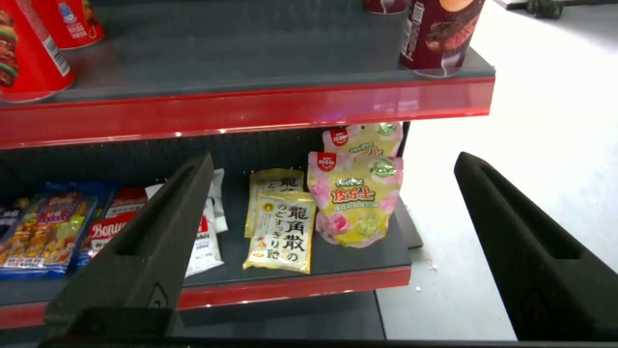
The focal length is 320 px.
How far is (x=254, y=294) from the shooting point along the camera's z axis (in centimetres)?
64.7

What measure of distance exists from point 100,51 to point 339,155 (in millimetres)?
388

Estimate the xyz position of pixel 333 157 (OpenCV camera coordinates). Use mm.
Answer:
(48, -29, 589)

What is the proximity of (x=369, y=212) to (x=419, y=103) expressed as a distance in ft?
1.10

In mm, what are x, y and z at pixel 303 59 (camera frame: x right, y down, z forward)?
(-4, -127, 357)

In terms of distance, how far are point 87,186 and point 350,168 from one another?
2.068ft

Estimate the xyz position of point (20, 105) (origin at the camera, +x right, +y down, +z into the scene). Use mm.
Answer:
(-268, -62, 297)

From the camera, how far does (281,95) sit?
0.31 metres

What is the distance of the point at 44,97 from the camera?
30.2 centimetres

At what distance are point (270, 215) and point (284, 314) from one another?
0.28 meters

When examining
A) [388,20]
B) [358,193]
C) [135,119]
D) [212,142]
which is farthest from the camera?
[212,142]

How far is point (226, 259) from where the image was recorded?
2.151 feet

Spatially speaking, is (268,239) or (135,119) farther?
(268,239)

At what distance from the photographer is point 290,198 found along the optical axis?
29.23 inches

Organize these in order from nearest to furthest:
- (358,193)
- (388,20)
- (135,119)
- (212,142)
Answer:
(135,119), (388,20), (358,193), (212,142)

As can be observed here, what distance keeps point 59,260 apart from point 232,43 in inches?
22.44

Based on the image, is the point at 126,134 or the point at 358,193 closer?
the point at 126,134

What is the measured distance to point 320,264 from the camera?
659mm

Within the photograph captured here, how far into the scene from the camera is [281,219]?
0.70 m

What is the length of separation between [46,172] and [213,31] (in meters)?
0.64

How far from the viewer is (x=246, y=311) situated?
815 millimetres

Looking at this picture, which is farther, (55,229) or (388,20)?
(55,229)

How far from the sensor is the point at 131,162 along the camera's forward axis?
779 millimetres
